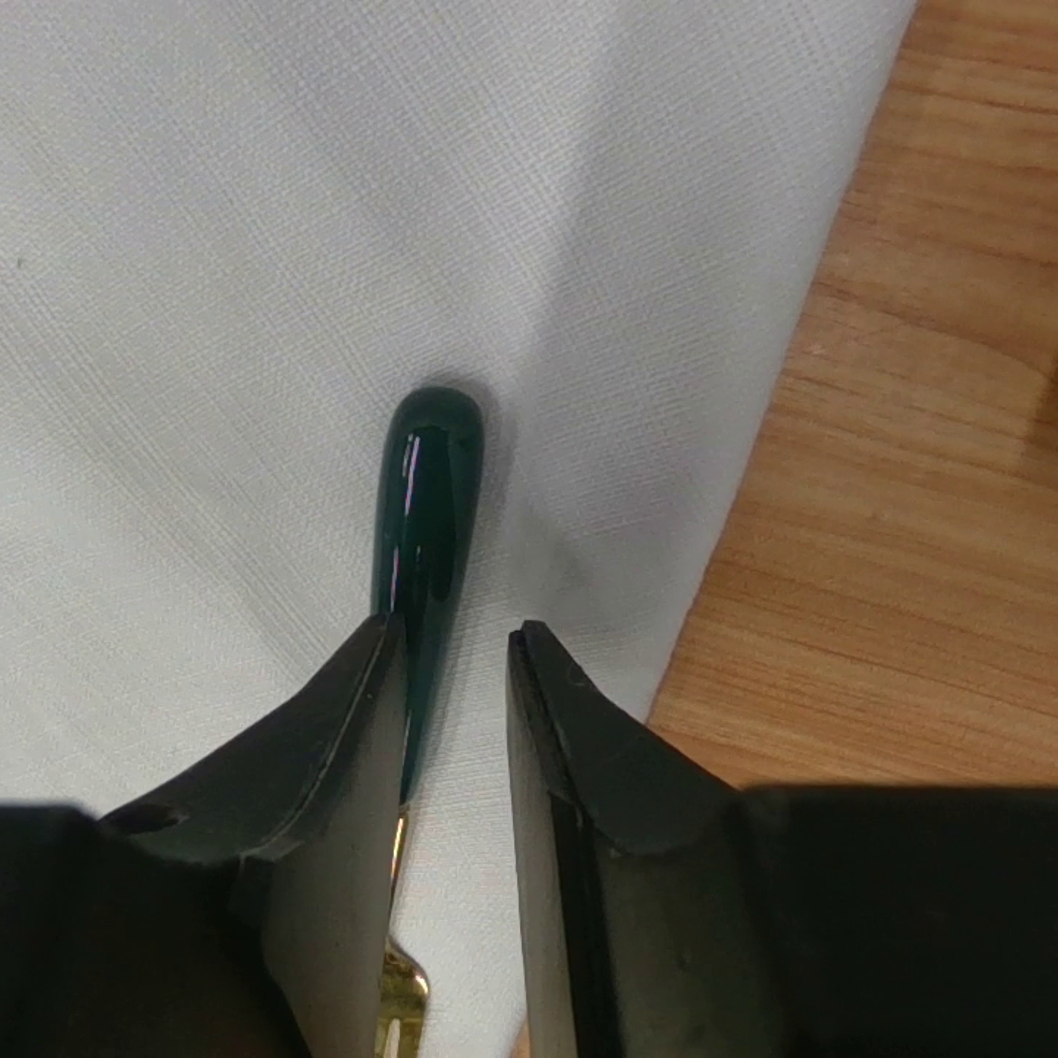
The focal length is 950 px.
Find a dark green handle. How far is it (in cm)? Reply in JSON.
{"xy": [425, 490], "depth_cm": 14.2}
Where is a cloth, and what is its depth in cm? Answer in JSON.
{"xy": [13, 274], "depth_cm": 14.6}
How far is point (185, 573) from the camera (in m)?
0.170
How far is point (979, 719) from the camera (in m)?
0.160
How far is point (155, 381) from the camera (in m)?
0.152
